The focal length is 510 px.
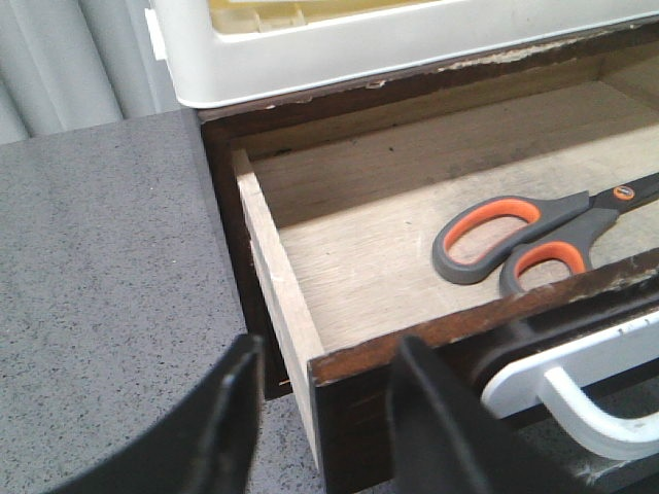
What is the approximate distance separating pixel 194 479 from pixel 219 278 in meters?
0.391

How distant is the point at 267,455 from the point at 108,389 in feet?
0.423

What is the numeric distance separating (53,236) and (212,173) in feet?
1.148

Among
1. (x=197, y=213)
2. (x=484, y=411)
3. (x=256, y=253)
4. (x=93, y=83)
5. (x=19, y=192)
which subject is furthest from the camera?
(x=93, y=83)

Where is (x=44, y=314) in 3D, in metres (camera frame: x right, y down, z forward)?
(-0.236, 0.073, 0.424)

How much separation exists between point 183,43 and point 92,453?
0.867 ft

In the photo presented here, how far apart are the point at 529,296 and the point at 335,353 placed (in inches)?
2.46

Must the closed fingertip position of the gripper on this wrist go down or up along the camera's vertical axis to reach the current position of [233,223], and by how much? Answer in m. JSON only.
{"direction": "up", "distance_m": 0.034}

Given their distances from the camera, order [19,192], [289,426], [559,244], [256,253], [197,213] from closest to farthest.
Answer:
[256,253] < [559,244] < [289,426] < [197,213] < [19,192]

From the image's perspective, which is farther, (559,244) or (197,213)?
(197,213)

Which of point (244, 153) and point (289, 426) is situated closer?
point (244, 153)

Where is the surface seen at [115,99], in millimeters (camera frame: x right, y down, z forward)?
(-290, -172, 691)

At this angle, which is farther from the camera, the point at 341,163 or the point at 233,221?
the point at 341,163

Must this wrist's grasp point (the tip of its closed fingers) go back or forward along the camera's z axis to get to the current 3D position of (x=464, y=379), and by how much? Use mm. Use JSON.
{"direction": "forward", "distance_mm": 45}

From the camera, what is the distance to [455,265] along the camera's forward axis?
26.1 centimetres

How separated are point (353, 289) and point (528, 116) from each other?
0.209 metres

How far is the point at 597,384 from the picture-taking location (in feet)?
0.612

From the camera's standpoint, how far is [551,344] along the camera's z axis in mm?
166

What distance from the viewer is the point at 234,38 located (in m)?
0.215

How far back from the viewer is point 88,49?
2.098 feet

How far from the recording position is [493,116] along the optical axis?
1.239 ft

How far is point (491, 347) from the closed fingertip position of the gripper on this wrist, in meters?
0.063

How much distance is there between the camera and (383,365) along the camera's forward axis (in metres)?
0.142

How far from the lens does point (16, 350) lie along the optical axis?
0.395 metres

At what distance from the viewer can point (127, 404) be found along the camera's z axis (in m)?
0.352

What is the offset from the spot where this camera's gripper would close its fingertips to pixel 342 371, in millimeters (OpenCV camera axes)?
(4, 7, 23)

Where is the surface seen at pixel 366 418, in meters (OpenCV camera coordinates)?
(0.011, 0.058, 0.155)
